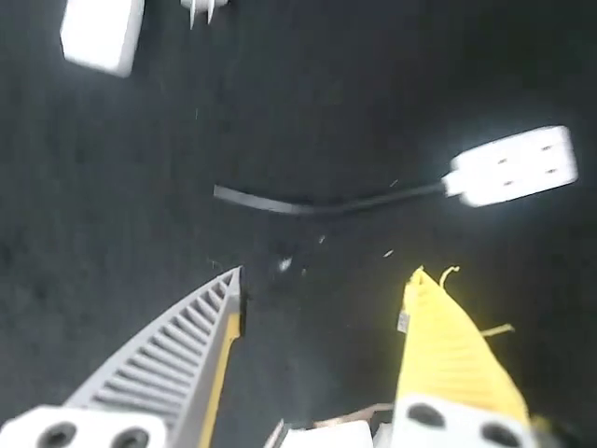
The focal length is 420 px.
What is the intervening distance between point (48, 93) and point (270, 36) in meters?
0.124

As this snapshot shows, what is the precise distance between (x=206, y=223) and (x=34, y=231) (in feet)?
0.322

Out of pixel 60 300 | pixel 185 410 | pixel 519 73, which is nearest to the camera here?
pixel 185 410

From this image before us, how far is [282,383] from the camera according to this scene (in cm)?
25.1

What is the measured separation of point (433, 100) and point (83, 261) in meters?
0.213

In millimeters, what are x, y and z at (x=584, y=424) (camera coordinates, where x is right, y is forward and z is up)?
(175, 247, -121)

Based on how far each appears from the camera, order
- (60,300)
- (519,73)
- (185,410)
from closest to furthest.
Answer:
(185,410)
(519,73)
(60,300)

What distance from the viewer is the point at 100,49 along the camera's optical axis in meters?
0.212

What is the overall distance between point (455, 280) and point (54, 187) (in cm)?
23.0

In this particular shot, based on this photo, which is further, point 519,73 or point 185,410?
point 519,73

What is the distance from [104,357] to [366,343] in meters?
0.155

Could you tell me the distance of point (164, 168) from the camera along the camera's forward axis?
0.233m

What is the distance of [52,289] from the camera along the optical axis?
0.246 metres

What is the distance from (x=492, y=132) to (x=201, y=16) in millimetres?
166

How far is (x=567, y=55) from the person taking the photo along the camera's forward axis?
0.220 metres

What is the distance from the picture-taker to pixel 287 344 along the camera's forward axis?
247 mm

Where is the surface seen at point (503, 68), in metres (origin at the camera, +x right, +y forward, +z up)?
(0.113, 0.222, 0.078)

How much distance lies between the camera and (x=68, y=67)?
0.749 feet

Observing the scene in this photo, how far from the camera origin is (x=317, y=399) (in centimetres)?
25.2

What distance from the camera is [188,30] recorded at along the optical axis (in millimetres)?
224

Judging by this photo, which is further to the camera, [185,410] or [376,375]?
[376,375]

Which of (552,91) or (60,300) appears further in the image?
(60,300)

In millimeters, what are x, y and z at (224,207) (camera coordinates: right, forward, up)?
(-35, 235, 6)
